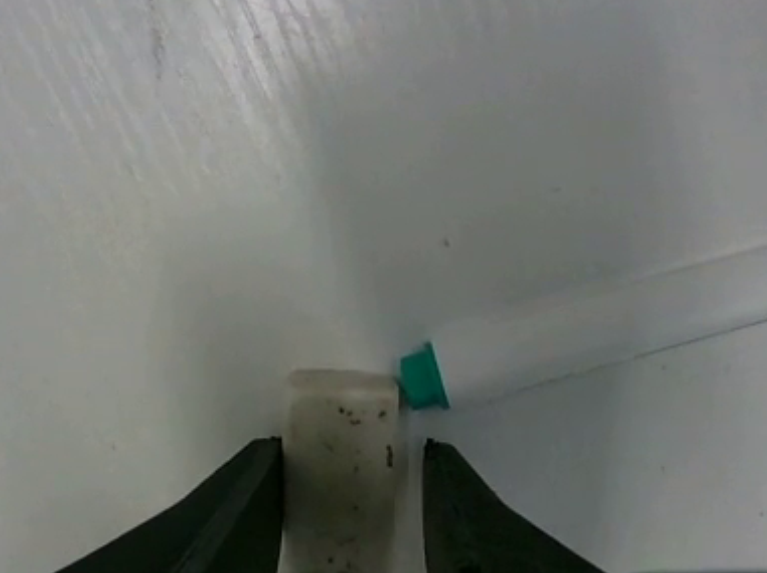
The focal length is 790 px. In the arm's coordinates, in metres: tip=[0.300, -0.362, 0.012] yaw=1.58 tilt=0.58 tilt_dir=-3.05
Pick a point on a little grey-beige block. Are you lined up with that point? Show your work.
Little grey-beige block: pixel (343, 513)
Where the gripper would land: (348, 460)
Error right in the image ~ 0.000 m
Error up in the image ~ -0.006 m
Image right, in the arm's axes = (cos(yaw), sin(yaw)) = (cos(1.58), sin(1.58)) = (-0.009, 1.000)
Image up, in the arm's axes = (-sin(yaw), cos(yaw)) = (-1.000, -0.009)
Move = error right * image right + error up * image up = 0.000 * (-0.009, 1.000) + (-0.006) * (-1.000, -0.009) = (0.006, 0.000) m
New position = tip + move = (0.300, -0.362) + (0.006, 0.000) = (0.306, -0.362) m
Length of the move = sqrt(0.006**2 + 0.000**2) = 0.006 m
Lined up (within 0.02 m)? 0.006 < 0.02, so yes
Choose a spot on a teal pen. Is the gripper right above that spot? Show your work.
Teal pen: pixel (679, 308)
Where the gripper would land: (348, 460)
Error right in the image ~ 0.059 m
Error up in the image ~ 0.029 m
Image right, in the arm's axes = (cos(yaw), sin(yaw)) = (cos(1.58), sin(1.58)) = (-0.009, 1.000)
Image up, in the arm's axes = (-sin(yaw), cos(yaw)) = (-1.000, -0.009)
Move = error right * image right + error up * image up = 0.059 * (-0.009, 1.000) + 0.029 * (-1.000, -0.009) = (-0.030, 0.059) m
New position = tip + move = (0.300, -0.362) + (-0.030, 0.059) = (0.270, -0.303) m
Length of the move = sqrt((-0.030)**2 + 0.059**2) = 0.066 m
Lined up (within 0.02 m)? 0.066 >= 0.02, so no
